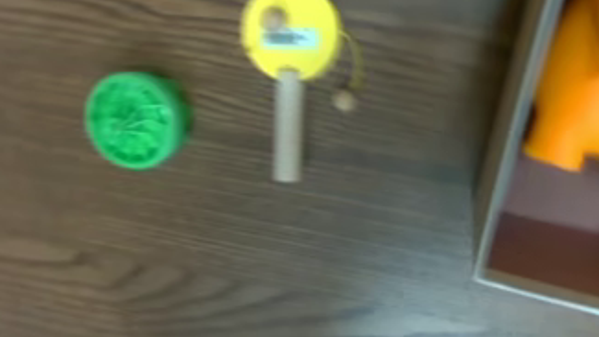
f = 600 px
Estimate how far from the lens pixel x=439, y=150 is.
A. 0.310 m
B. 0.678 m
A
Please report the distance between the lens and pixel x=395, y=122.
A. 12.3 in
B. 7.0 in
A
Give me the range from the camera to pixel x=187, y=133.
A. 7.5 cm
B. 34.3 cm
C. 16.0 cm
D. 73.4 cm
B
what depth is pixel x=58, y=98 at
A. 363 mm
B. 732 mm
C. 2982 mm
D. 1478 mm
A
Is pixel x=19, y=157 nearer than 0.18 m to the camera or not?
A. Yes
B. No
B
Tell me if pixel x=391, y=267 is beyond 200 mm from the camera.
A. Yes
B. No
A
